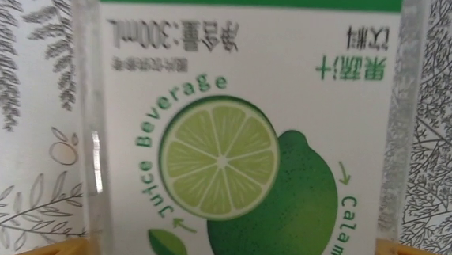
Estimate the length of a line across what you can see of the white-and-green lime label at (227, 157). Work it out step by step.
Actual span ≈ 5.1 cm
Edge pixels: (108, 157), (382, 157)
Apparent span = 382 - 108 = 274 px
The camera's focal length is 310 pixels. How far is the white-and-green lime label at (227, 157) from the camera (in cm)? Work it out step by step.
Distance = focal length · actual span / apparent span = 310 · 5.1 / 274 = 5.8 cm
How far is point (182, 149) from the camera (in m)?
0.055
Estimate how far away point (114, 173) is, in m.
0.055
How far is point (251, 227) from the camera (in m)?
0.059
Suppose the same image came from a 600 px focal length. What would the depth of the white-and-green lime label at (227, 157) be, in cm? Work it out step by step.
Distance = focal length · actual span / apparent span = 600 · 5.1 / 274 = 11.2 cm
